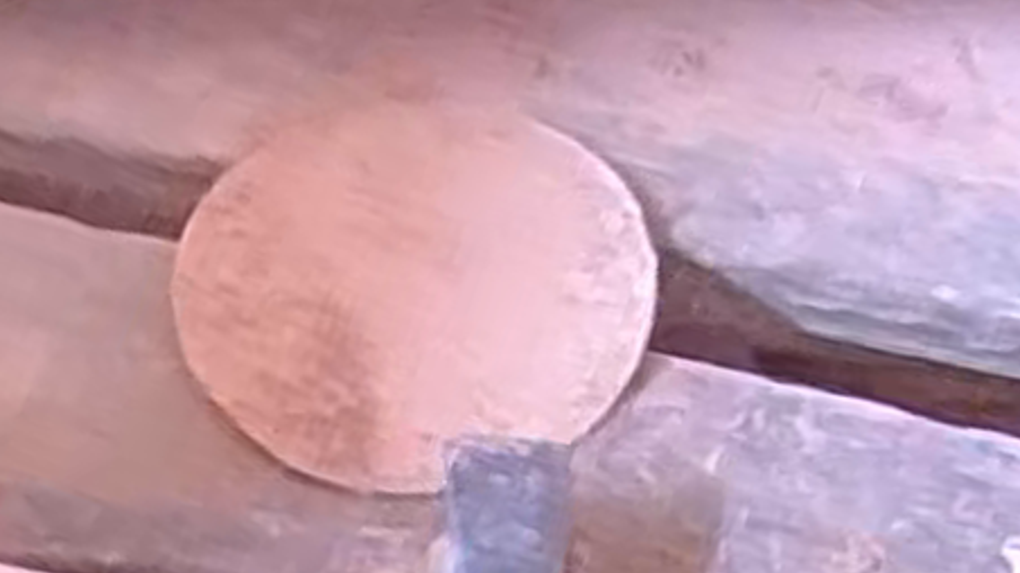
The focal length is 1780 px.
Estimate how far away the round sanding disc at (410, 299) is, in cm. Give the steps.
Edge pixels: (166, 293), (657, 293)
Actual size ≈ 18.4 cm
Apparent size = 657 - 166 = 491 px
Depth = focal length × actual size / apparent size = 1780 × 18.4 / 491 = 66.7 cm
